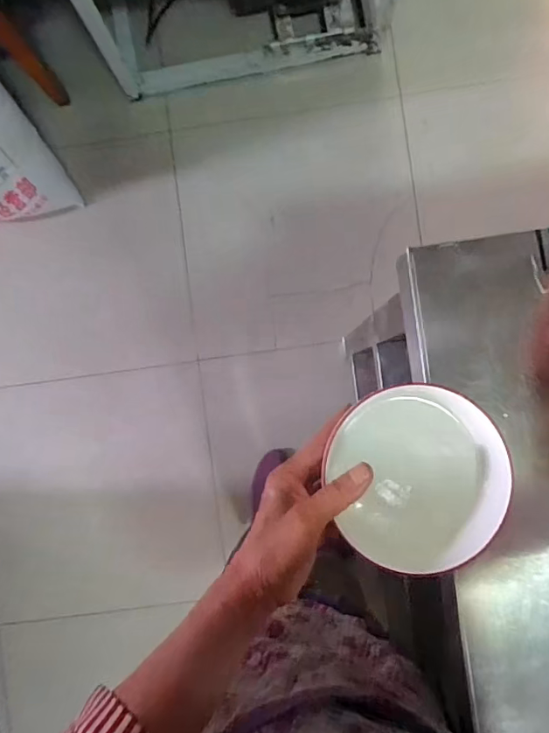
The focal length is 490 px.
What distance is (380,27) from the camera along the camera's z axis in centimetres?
123.6

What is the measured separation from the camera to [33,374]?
1.365 meters

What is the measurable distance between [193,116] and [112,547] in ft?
4.070

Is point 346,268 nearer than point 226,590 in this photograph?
No

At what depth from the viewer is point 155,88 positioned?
1.277 m

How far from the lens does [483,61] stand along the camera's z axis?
131.5 centimetres

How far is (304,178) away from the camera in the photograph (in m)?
1.303

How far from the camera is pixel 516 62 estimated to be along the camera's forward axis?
4.300 ft

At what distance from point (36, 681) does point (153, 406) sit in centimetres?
80.0

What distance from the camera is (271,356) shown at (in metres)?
1.280

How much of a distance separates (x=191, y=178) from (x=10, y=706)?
1475 millimetres

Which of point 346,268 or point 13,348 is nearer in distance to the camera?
point 346,268

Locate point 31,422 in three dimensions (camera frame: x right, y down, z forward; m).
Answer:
(-0.648, 0.150, 1.301)

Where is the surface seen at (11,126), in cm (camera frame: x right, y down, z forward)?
(-60.6, -55.4, 112.8)

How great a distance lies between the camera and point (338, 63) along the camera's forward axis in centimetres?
127.0

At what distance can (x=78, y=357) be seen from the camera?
4.580ft

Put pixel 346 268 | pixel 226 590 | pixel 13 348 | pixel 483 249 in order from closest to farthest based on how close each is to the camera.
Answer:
pixel 226 590 → pixel 483 249 → pixel 346 268 → pixel 13 348

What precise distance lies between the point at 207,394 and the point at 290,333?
272 mm

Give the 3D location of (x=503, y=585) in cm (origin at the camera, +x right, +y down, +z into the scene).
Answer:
(20.8, 19.9, 44.5)

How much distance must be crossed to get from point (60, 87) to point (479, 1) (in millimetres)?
1153

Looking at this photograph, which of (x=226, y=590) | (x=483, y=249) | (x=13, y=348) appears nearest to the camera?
(x=226, y=590)

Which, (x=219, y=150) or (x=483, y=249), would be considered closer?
(x=483, y=249)

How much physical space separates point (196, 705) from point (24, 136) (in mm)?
1271
